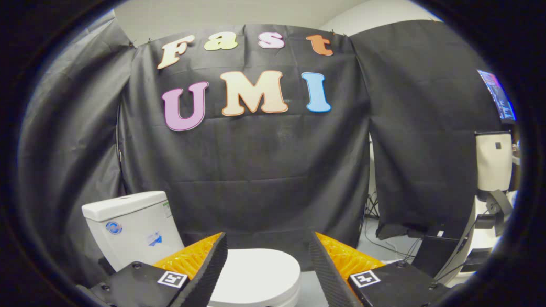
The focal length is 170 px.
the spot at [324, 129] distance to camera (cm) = 89.7
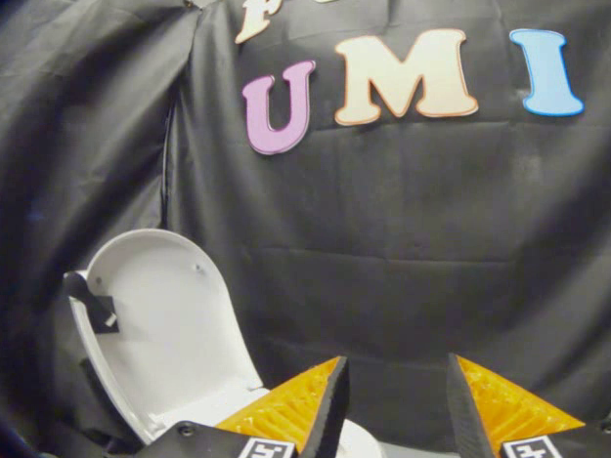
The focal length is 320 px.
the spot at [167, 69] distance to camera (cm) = 96.9
